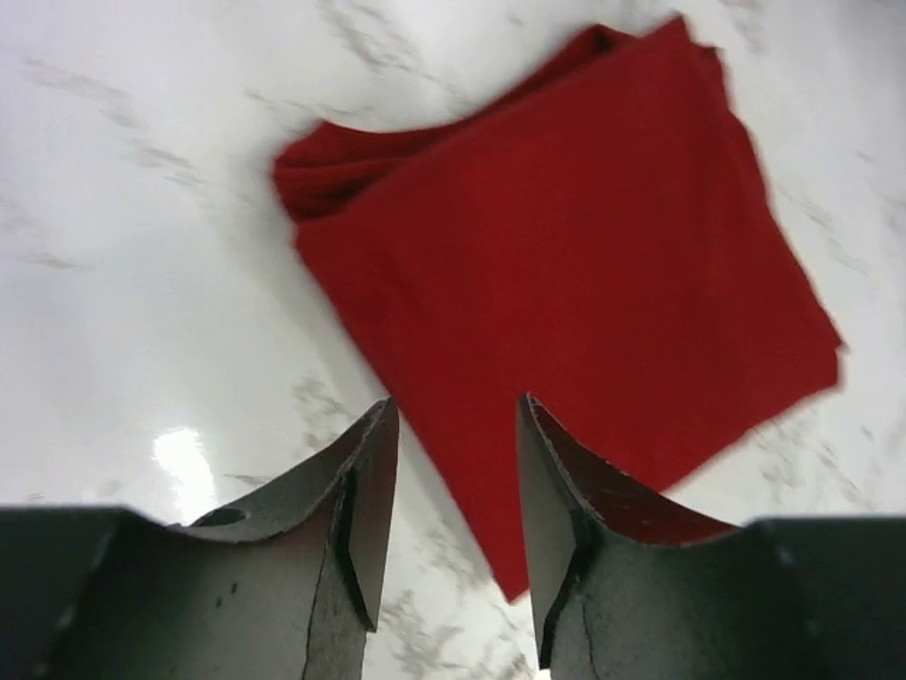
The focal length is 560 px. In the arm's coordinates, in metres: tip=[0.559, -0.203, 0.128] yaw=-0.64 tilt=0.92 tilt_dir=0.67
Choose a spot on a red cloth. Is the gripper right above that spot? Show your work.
Red cloth: at (574, 247)
Going straight down, the gripper lands at: (386, 384)
Gap right in the image ≈ 0.084 m
Gap up in the image ≈ 0.061 m
Image right, in the arm's axes = (cos(yaw), sin(yaw)) = (cos(-0.64), sin(-0.64)) = (0.802, -0.597)
Image up, in the arm's axes = (-sin(yaw), cos(yaw)) = (0.597, 0.802)
Move = gap right * image right + gap up * image up = 0.084 * (0.802, -0.597) + 0.061 * (0.597, 0.802) = (0.104, -0.001) m
Target = tip + move = (0.559, -0.203) + (0.104, -0.001) = (0.663, -0.204) m
Length of the move = sqrt(0.104^2 + (-0.001)^2) = 0.104 m
Lined up (within 0.02 m)? 0.104 >= 0.02, so no
